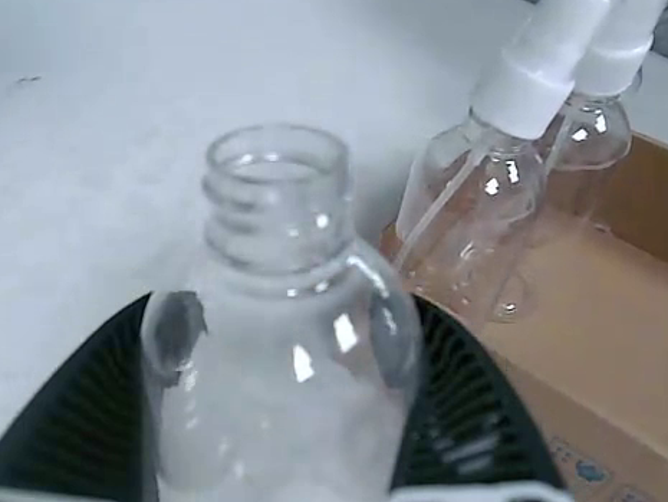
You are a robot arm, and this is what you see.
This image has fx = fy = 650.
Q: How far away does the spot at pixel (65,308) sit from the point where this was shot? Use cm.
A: 27 centimetres
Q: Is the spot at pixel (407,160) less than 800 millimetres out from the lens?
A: yep
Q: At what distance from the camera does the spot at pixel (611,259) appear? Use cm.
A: 34 centimetres
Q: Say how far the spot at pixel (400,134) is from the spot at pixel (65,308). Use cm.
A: 24 centimetres
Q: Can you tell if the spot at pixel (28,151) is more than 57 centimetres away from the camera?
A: nope
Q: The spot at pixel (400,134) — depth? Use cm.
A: 42 centimetres
